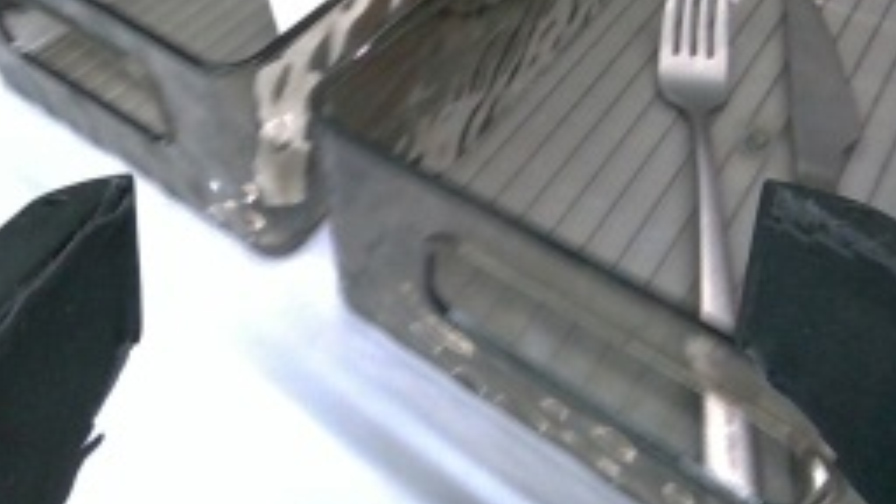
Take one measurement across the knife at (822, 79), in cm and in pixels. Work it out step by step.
Physical size ≈ 2.1 cm
Opposite edges: (789, 81), (849, 78)
Size in the image = √((849 − 789)² + (81 − 78)²) = 60 px
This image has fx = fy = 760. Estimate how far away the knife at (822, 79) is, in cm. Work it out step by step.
Depth = focal length × physical size / size in the image = 760 × 2.1 / 60 = 26.6 cm
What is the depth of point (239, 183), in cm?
20.8
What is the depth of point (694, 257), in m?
0.221
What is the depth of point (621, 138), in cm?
25.3
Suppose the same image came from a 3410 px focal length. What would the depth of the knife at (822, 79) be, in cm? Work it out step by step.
Depth = focal length × physical size / size in the image = 3410 × 2.1 / 60 = 119.3 cm
